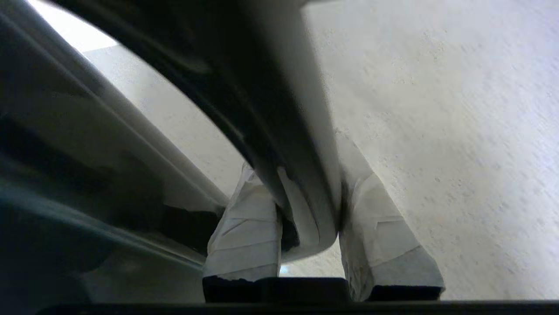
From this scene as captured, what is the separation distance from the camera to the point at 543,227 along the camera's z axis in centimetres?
18.8

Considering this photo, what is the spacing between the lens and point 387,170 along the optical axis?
0.223 meters

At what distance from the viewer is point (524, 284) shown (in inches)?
6.97

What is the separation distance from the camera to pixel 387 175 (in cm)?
22.1

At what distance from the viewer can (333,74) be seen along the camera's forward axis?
0.270 meters

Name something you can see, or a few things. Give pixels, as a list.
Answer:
- handle [280,131]

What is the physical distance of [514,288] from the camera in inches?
6.95

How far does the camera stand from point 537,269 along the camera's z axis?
17.9cm
